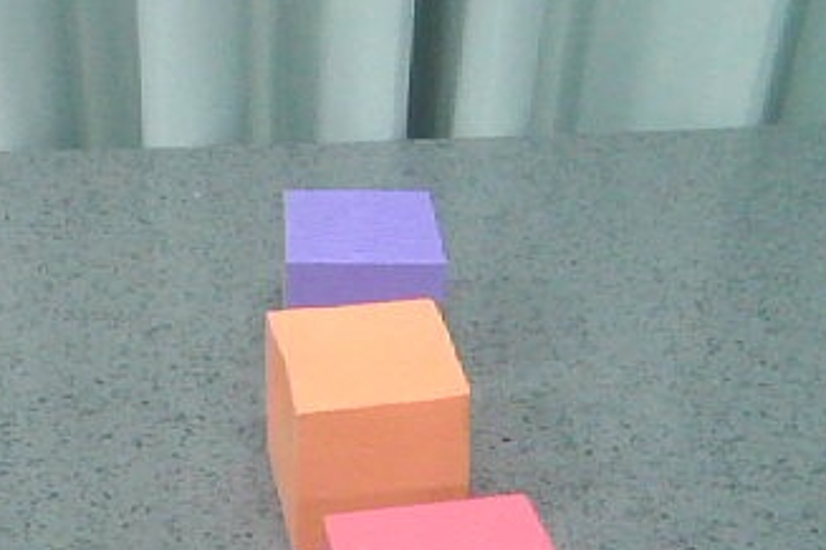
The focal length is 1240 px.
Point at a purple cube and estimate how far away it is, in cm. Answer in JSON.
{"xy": [359, 245], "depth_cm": 47.0}
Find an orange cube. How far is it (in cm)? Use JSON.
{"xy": [365, 377], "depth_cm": 39.6}
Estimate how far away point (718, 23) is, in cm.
68.7
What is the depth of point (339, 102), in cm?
69.0
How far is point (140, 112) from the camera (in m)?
0.686
